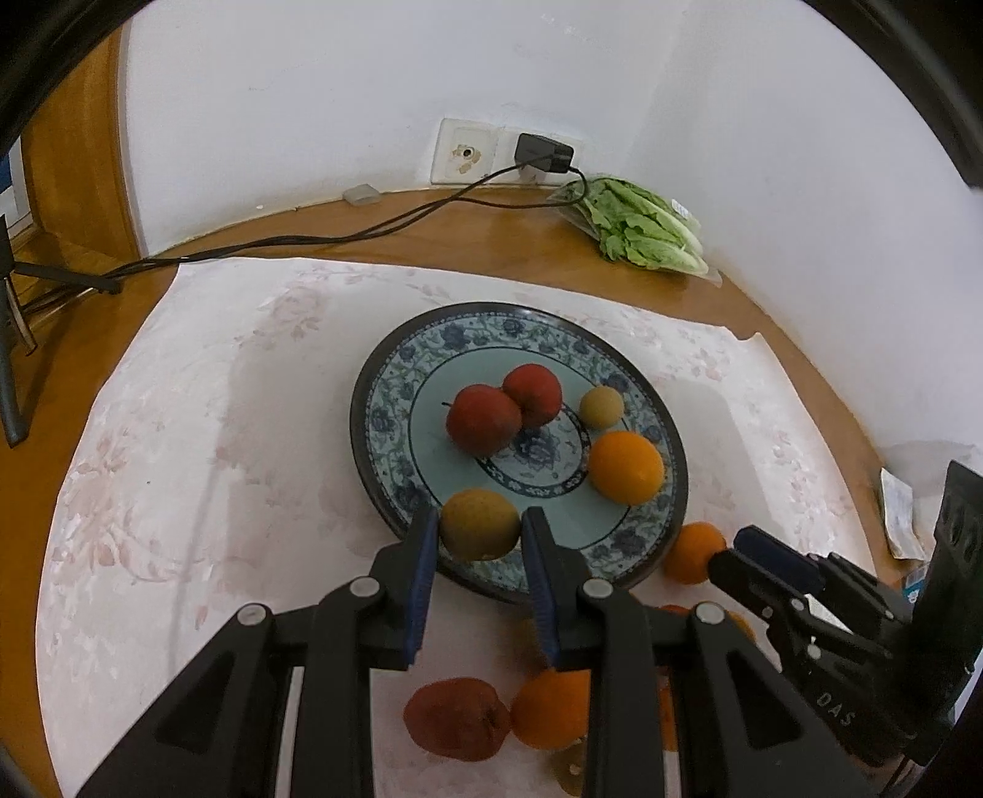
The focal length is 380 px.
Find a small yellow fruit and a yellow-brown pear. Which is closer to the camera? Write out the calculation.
Small yellow fruit: at (603, 406), depth: about 19.1 cm
Yellow-brown pear: at (480, 523), depth: about 10.9 cm
Depths: 10.9 < 19.1
Answer: yellow-brown pear
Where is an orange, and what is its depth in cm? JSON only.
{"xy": [627, 467], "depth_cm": 16.1}
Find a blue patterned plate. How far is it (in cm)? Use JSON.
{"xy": [424, 369], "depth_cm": 19.5}
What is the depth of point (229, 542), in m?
0.124
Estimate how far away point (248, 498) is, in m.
0.138
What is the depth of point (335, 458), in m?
0.160
